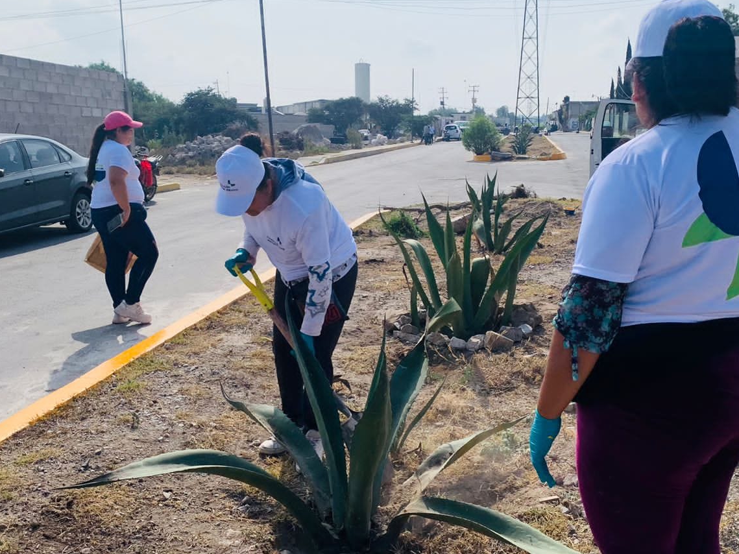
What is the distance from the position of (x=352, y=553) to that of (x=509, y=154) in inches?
1235

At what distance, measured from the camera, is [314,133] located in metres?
53.6

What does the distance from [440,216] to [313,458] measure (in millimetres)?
9513

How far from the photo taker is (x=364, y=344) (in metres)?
5.76

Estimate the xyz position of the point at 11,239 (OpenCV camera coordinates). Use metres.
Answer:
(-5.21, -0.54, 11.91)

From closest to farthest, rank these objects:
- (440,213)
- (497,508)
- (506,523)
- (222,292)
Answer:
1. (506,523)
2. (497,508)
3. (222,292)
4. (440,213)

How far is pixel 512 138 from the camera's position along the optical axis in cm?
4266

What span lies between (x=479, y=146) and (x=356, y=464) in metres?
31.5

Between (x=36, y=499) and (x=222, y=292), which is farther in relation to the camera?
(x=222, y=292)

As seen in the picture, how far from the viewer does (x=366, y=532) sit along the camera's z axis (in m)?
2.93

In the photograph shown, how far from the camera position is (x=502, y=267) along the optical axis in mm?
5493

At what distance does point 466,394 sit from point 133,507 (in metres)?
2.00

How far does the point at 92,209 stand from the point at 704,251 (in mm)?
5634

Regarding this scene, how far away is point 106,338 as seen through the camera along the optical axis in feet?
20.6

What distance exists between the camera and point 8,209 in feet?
35.2

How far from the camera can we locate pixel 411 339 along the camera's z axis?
5.71 m

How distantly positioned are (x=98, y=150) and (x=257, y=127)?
38.8 meters

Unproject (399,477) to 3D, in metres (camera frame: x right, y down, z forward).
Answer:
(0.14, 0.91, 3.63)

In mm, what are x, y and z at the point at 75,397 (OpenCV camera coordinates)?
(-1677, 692, 4639)

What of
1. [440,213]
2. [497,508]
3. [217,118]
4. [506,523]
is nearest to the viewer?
[506,523]

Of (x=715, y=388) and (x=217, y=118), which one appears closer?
(x=715, y=388)

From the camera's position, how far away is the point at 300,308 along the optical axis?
3.92m

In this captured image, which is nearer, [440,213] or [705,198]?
[705,198]
